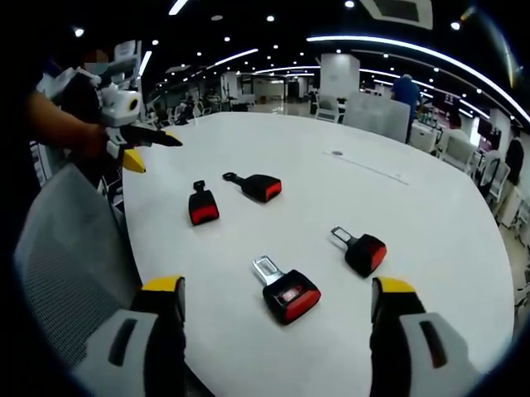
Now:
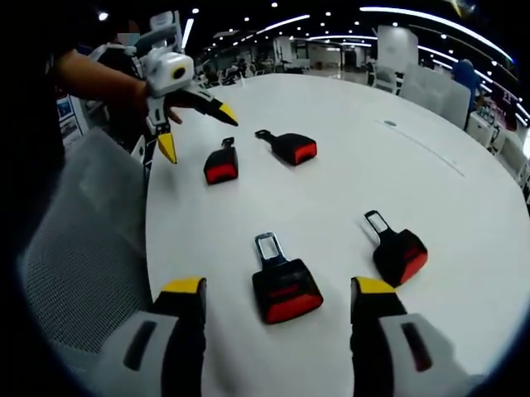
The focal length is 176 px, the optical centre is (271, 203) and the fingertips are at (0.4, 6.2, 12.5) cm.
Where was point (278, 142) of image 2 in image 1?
[248, 183]
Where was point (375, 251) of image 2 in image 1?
[345, 255]
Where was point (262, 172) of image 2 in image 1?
[238, 210]
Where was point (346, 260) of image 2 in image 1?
[326, 265]
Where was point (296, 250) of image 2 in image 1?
[287, 266]
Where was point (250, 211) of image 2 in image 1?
[238, 243]
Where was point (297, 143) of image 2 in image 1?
[265, 183]
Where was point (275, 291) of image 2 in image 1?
[285, 296]
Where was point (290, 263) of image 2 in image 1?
[287, 274]
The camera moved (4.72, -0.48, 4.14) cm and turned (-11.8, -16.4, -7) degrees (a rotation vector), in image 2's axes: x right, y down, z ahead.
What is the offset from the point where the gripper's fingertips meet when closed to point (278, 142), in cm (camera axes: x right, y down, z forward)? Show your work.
Same point in image 1: (248, 183)
Lens distortion: small
Corrected for the turn = (248, 183) rotated by (11.8, 16.4, 7) degrees = (304, 145)
Parallax in x = 304 - 278 = 26 px
Pixels from centre = 304 - 271 = 33 px
Depth = (focal length * move right - pixels from centre * move ahead) / parallax = (176 * 4.72 - 33 * 4.14) / 26 = (830.72 - 136.62) / 26 = 694.1 / 26 = 26.7 cm
Right of the camera ≈ 1.1 cm
Down from the camera ≈ -9.6 cm
Offset = (right, down, depth) - fingertips = (1.1, -9.6, 26.7) - (0.4, 6.2, 12.5) = (0.7, -15.8, 14.2) cm
Would the fingertips close on that exact spot? no
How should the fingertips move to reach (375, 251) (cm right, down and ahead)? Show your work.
Same point in image 1: (345, 255)
Lens distortion: too large to triangulate
Depth by eye ≈ 14.4 cm
Right of the camera ≈ 10.1 cm
Down from the camera ≈ 4.7 cm
Offset = (right, down, depth) - fingertips = (10.1, 4.7, 14.4) - (0.4, 6.2, 12.5) = (9.7, -1.5, 1.9) cm
Would the fingertips close on that exact spot? no
